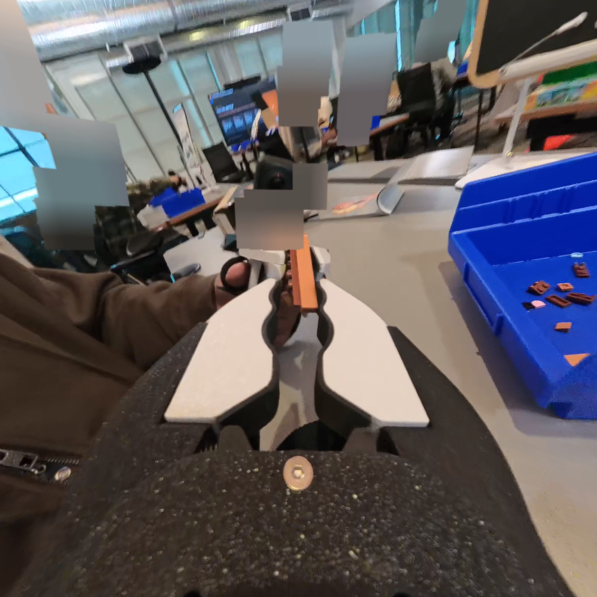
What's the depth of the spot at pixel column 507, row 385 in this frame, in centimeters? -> Around 19.4 cm.
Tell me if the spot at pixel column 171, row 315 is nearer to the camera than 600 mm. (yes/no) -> Yes.
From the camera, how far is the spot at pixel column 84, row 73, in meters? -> Around 4.561 m.
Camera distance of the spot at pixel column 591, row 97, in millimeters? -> Around 1143 mm.
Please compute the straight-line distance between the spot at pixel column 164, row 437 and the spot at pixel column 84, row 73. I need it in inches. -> Around 284.5 in.
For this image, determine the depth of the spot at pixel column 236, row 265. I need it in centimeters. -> Around 23.6 cm.
